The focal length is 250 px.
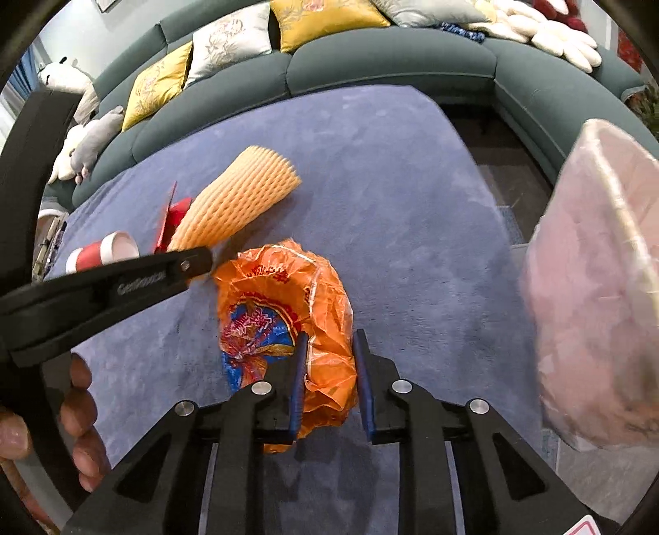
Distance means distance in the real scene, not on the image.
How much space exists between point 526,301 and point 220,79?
107.4 cm

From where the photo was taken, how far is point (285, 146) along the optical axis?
0.26 meters

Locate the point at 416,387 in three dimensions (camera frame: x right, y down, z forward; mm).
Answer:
(28, 37, 76)

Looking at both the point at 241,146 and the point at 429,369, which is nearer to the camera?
the point at 429,369

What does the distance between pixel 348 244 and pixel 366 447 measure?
0.13m

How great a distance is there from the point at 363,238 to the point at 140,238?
275 millimetres

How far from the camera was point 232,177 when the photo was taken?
0.568ft

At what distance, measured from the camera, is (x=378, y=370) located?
89 millimetres

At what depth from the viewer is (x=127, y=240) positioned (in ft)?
0.72

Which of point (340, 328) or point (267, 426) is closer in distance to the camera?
point (267, 426)

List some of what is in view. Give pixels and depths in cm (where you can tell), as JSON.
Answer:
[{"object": "orange snack bag", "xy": [288, 312], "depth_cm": 12.8}, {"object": "lined bin", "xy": [593, 296]}]

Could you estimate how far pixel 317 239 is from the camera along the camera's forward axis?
0.614 ft

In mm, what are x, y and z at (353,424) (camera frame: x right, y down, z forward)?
(13, 83, 127)

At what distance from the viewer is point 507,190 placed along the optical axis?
671 mm

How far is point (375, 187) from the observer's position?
0.20 metres

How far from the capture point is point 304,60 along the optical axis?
0.59m

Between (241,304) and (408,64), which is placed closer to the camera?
(241,304)

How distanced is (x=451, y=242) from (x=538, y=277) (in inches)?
2.83
